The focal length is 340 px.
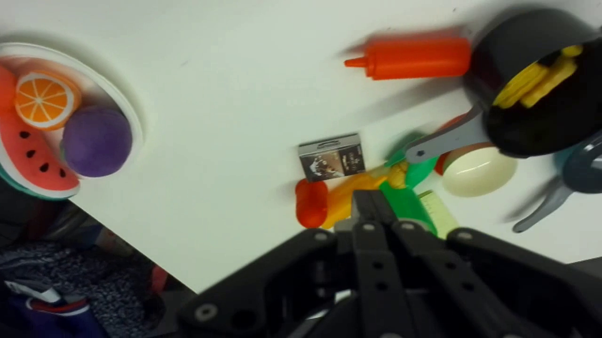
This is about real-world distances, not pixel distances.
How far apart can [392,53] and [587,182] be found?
29.7 centimetres

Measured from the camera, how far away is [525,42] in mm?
293

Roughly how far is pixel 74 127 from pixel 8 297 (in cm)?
71.9

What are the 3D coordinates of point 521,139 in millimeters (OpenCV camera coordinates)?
(219, -31, 346)

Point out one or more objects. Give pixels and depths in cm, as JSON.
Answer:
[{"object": "plate", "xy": [122, 100], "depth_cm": 38.2}]

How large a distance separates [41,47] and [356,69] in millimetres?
315

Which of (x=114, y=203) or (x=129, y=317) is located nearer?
(x=114, y=203)

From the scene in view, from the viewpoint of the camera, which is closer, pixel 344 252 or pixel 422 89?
pixel 344 252

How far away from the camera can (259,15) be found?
0.324m

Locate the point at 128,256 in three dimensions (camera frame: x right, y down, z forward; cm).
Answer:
(-44.4, 21.9, 88.0)

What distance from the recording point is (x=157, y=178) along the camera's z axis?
469 millimetres

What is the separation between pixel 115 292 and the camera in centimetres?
78.2

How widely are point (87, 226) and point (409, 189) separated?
29.81 inches

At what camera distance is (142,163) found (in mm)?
450

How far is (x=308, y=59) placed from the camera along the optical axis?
13.94 inches

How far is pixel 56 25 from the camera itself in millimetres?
327

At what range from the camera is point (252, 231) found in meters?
0.547
